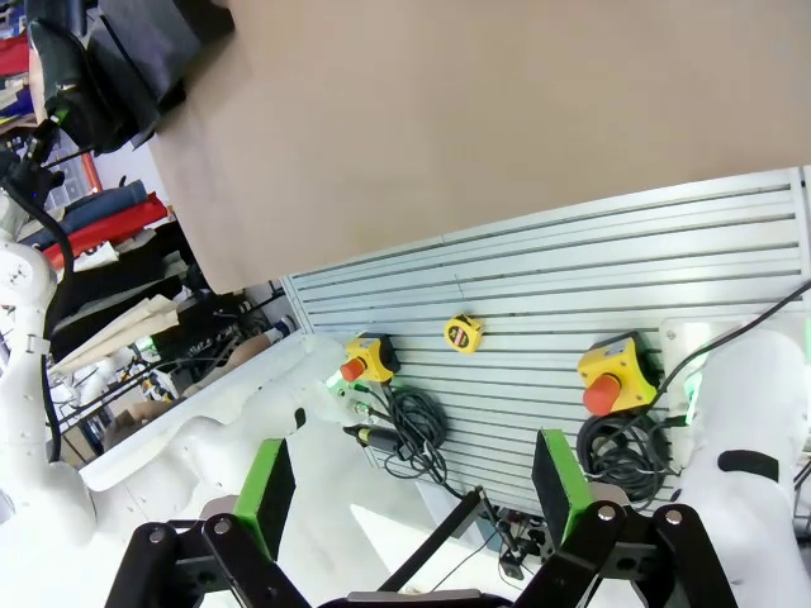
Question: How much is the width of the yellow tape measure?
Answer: 6.0cm

